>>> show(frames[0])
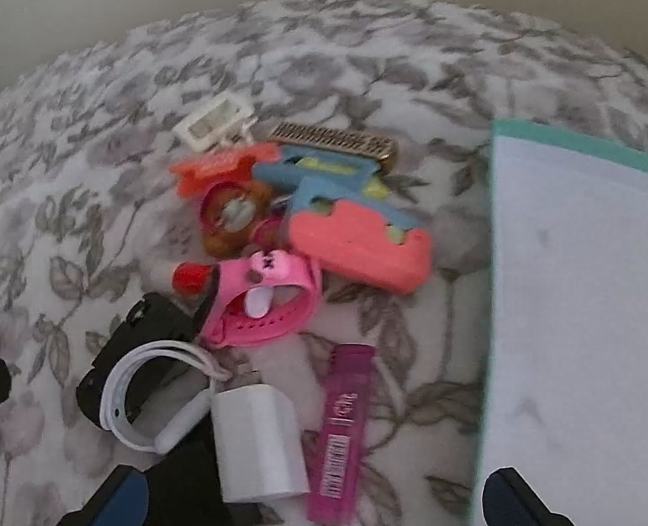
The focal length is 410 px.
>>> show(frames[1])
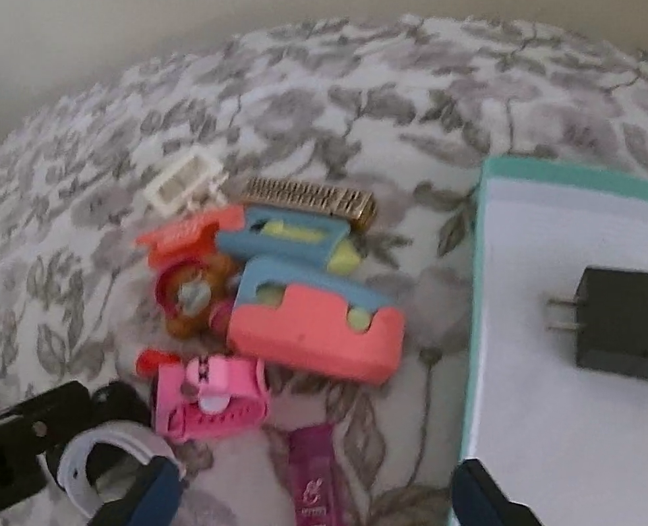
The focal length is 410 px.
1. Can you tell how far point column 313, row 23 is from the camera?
Point column 313, row 23 sits about 0.408m away.
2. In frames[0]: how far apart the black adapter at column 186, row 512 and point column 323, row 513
Somewhere around 0.057m.
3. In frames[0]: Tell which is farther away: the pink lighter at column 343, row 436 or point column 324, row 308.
point column 324, row 308
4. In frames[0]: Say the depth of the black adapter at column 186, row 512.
Estimated at 0.134m.
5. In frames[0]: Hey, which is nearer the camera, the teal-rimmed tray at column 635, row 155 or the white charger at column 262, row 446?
Going with the white charger.
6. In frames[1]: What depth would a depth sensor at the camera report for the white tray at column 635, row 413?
Maybe 0.127m.
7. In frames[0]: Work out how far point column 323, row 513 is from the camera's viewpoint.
0.143m or so.
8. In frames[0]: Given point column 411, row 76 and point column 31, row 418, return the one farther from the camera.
It's point column 411, row 76.
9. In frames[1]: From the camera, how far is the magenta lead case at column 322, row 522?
0.133m, roughly.
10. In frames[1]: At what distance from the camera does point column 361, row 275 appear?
I'd say 0.204m.
